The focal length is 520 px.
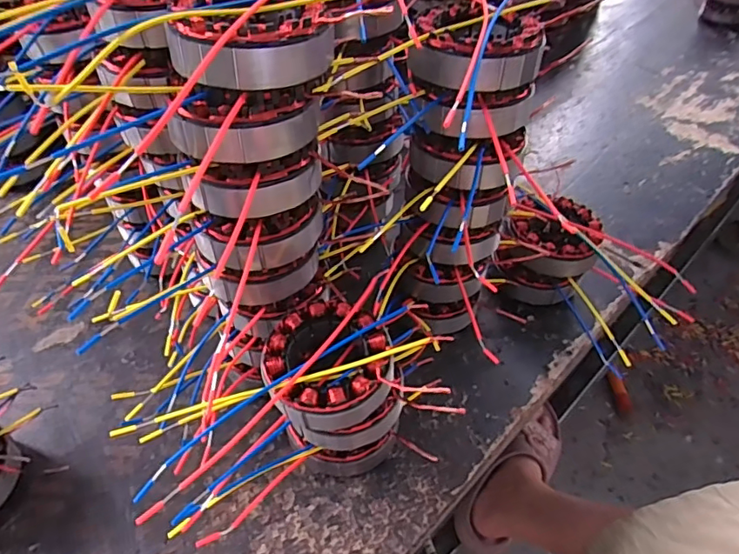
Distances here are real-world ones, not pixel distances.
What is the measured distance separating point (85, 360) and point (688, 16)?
1.20 meters

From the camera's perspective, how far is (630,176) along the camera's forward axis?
66.5 centimetres

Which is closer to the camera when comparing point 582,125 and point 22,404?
point 22,404

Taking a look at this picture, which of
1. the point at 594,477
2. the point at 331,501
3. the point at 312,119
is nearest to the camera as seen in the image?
the point at 312,119

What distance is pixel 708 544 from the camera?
0.47m

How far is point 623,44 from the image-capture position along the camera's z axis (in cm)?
97.0

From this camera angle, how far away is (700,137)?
2.380ft

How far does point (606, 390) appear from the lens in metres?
1.04

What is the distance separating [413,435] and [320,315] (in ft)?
0.44

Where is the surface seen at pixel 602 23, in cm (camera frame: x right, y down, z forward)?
(47.0, -51.3, 105.5)

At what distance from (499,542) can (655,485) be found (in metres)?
0.39

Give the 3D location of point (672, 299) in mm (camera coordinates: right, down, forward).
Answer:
(692, 51, 1212)

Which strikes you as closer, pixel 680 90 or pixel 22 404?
pixel 22 404

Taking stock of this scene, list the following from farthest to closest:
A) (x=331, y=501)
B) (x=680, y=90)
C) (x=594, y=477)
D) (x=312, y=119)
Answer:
(x=594, y=477) → (x=680, y=90) → (x=331, y=501) → (x=312, y=119)

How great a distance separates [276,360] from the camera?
1.125ft

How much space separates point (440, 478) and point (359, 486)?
62 mm

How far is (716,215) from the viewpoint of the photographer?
120.1 cm

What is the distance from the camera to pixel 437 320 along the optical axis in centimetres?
48.3

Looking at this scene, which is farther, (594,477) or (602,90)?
(594,477)

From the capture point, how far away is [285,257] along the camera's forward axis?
0.35 meters

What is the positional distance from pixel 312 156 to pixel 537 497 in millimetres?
550

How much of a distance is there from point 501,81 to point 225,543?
363mm

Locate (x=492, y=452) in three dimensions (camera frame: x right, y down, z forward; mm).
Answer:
(97, 139, 417)
